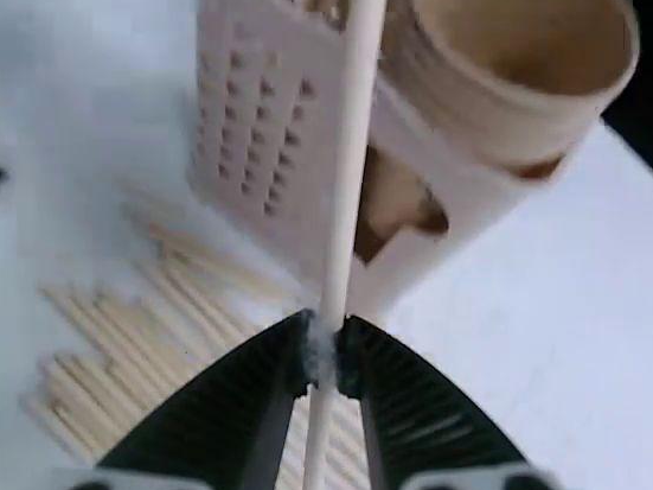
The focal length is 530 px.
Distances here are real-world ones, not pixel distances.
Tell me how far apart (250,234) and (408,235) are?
0.119 meters

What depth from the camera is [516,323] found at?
0.331 m

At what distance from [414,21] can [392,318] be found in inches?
7.60

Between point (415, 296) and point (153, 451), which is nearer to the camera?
point (153, 451)

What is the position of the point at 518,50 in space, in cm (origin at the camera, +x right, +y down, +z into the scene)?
(7.2, -7.3, 19.9)

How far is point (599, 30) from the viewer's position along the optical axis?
0.568 ft

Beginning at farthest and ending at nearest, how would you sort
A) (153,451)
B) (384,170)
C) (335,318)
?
(384,170) → (335,318) → (153,451)

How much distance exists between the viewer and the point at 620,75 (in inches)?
6.35

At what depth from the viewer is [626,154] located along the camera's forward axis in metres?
0.414

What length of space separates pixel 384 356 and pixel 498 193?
0.078m

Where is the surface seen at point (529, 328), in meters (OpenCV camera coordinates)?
(0.128, 0.052, 0.332)

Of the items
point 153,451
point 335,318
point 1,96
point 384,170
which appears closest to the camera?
point 153,451

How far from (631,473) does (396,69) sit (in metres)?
0.293

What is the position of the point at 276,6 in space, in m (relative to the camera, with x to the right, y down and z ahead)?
(-0.016, -0.075, 0.168)

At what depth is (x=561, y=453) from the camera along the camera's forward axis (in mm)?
308

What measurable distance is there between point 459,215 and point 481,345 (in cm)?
16.0

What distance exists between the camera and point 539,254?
1.166 feet

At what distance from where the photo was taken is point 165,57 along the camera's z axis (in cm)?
33.0

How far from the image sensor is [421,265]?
0.228 meters

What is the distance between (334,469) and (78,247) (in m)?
0.171

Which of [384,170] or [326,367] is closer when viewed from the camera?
[326,367]

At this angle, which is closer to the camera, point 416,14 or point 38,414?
point 416,14

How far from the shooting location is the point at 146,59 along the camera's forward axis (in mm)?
326
